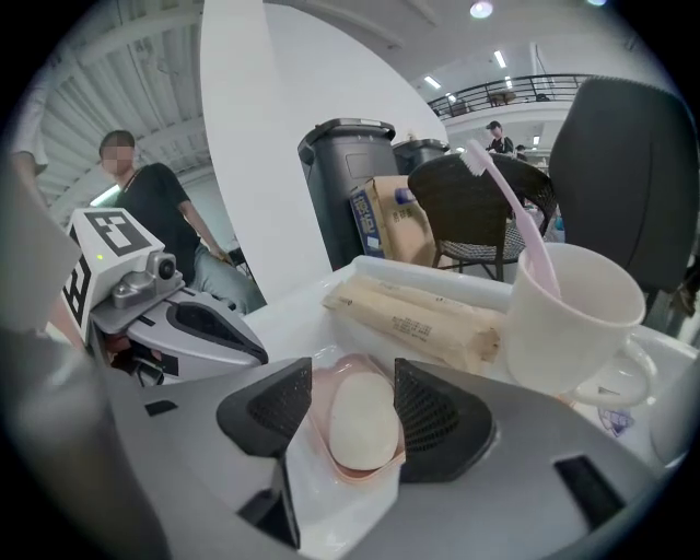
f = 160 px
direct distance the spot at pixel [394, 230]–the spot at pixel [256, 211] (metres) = 0.51
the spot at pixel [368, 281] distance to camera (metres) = 0.24
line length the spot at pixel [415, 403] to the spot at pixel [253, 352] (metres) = 0.12
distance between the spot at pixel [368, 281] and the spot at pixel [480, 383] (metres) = 0.19
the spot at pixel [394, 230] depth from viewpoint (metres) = 0.65
